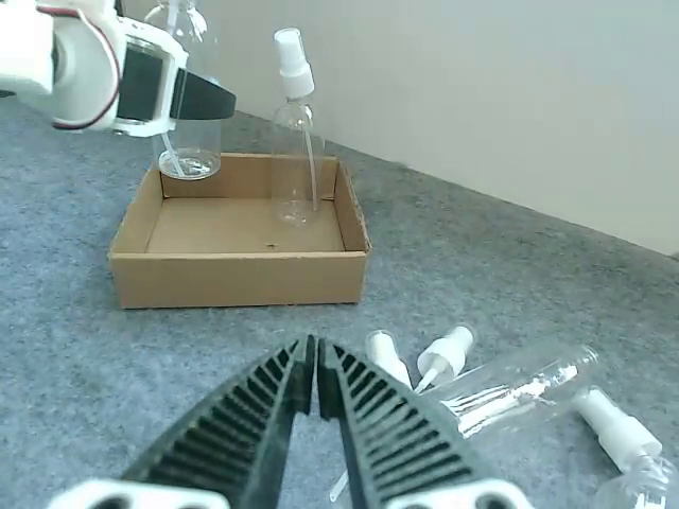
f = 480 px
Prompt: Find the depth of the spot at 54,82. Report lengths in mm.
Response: 190 mm

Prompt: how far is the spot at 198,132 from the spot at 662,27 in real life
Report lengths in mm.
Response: 337 mm

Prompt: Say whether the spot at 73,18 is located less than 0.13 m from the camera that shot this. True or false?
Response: false

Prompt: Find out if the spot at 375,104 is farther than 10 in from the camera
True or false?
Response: true

